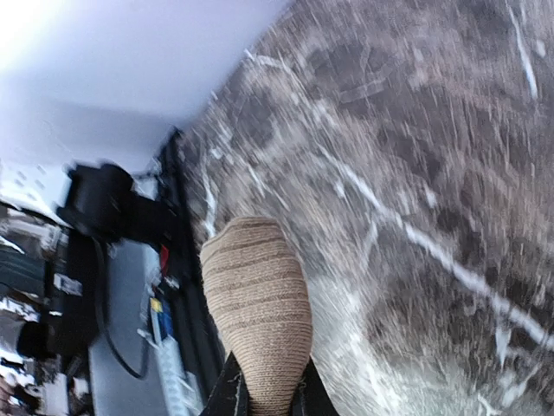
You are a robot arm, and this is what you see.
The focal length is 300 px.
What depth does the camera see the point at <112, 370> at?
0.436 metres.

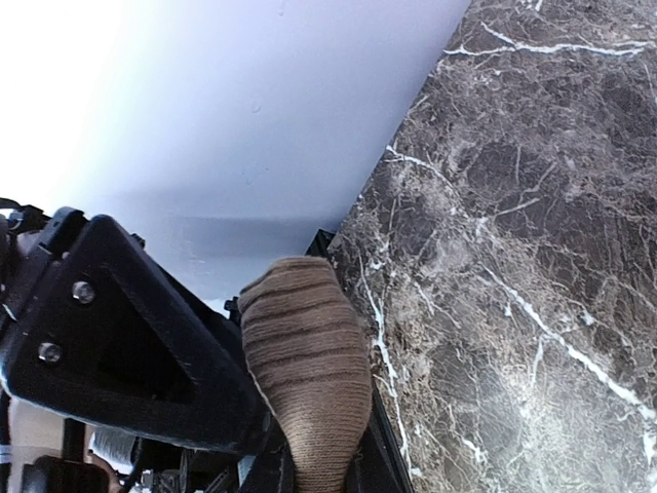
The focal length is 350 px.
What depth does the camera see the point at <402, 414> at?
0.318 metres.

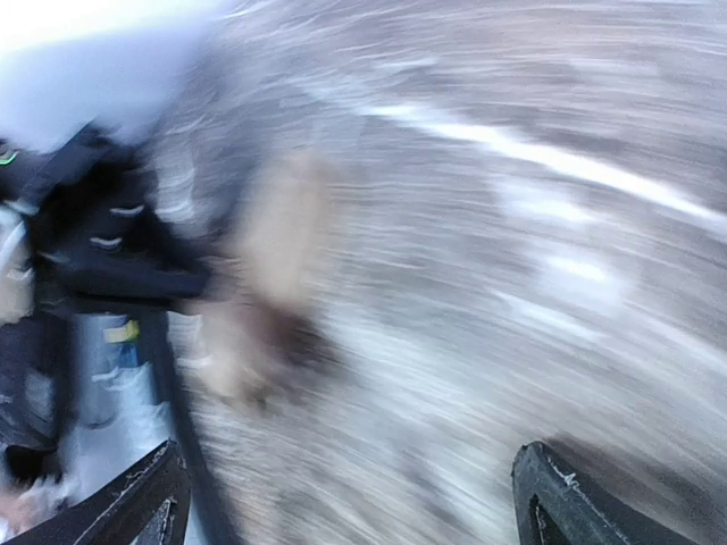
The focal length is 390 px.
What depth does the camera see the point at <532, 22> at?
0.124 metres.

